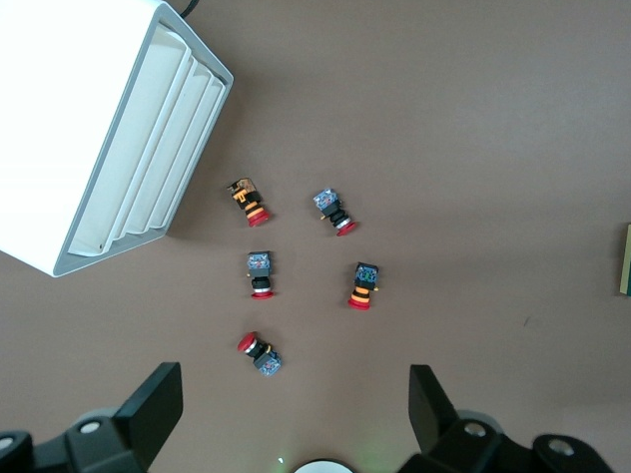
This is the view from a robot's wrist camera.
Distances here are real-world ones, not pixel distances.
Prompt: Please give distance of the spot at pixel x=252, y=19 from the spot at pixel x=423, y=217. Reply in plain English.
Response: approx 41.8cm

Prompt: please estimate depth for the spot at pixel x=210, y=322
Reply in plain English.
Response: Its depth is about 68.2cm.

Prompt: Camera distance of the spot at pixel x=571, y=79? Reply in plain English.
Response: Maybe 61.5cm.

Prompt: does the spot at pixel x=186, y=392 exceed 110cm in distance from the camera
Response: No.

